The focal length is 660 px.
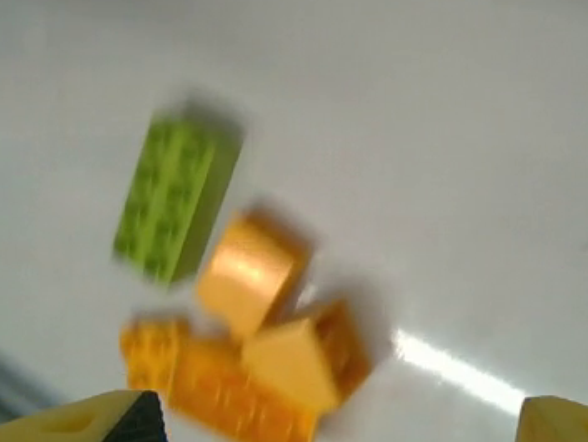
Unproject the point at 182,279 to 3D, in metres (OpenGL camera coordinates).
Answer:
(-0.045, -0.023, -0.269)

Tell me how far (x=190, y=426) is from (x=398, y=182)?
14.7 cm

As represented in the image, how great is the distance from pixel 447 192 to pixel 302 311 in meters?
0.075

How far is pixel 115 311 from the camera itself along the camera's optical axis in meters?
0.304

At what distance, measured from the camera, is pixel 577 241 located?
0.208m

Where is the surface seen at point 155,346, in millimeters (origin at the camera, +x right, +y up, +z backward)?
(-57, -52, -279)

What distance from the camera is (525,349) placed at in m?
0.221

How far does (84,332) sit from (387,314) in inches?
6.00

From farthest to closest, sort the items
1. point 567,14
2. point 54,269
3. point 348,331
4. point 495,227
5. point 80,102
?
point 54,269 → point 80,102 → point 348,331 → point 495,227 → point 567,14

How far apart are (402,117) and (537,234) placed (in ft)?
0.199

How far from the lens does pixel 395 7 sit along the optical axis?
22.2 centimetres

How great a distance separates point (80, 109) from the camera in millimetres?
294

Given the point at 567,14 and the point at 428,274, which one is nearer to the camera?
the point at 567,14

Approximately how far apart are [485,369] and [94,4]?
0.714 ft

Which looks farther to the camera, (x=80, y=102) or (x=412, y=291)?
(x=80, y=102)

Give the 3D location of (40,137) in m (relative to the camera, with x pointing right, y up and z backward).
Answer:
(-0.117, 0.039, -0.308)

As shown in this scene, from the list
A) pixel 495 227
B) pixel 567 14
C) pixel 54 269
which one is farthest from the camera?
pixel 54 269

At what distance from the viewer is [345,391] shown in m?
0.230

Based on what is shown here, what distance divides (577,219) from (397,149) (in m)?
0.065

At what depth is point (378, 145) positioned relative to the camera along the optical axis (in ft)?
0.765

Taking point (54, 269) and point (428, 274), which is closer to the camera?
point (428, 274)

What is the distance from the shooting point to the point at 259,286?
247mm

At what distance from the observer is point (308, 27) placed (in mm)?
238
